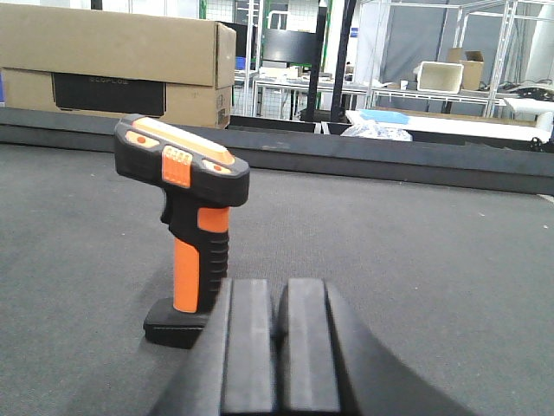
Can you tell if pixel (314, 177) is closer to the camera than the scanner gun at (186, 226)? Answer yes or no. No.
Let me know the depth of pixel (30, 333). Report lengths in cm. About 37.0 centimetres.
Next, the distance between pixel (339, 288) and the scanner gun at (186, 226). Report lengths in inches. About 8.5 inches.
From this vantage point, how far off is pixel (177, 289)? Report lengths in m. About 0.365 metres.
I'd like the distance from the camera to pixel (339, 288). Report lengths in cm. About 48.4 centimetres.
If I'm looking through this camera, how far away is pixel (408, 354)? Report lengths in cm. About 38.5 centimetres.
